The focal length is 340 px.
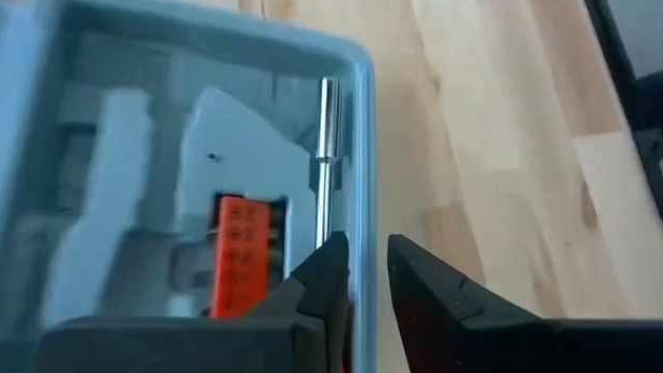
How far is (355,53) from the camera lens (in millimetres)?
132

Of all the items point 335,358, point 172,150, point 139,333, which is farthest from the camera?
point 172,150

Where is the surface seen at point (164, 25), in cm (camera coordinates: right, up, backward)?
(-5.8, 5.5, -11.8)

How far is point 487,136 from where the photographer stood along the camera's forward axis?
0.187m

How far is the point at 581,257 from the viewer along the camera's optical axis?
0.612 feet

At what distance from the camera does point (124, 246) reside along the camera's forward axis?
0.358 ft

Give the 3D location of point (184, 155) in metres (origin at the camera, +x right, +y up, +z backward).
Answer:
(-0.051, 0.011, -0.119)

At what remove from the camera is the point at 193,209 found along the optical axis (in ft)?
0.382

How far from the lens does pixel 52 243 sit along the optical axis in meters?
0.104

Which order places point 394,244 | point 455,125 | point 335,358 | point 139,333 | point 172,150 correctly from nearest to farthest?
point 139,333 < point 335,358 < point 394,244 < point 172,150 < point 455,125

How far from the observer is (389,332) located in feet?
0.483

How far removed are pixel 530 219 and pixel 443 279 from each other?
13.9 centimetres

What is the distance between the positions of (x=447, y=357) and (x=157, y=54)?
0.432 ft

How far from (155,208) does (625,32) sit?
322 mm

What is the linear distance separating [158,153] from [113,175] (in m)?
0.016

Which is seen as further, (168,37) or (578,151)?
(578,151)

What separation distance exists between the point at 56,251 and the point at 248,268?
58 millimetres

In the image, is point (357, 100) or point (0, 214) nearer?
point (0, 214)

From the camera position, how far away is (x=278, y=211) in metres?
0.124

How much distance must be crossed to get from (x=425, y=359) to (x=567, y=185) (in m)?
0.177

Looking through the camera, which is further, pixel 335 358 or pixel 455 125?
pixel 455 125

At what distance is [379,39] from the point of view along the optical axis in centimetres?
18.1

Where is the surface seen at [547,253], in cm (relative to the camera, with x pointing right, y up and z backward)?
(11.7, -3.6, -18.1)
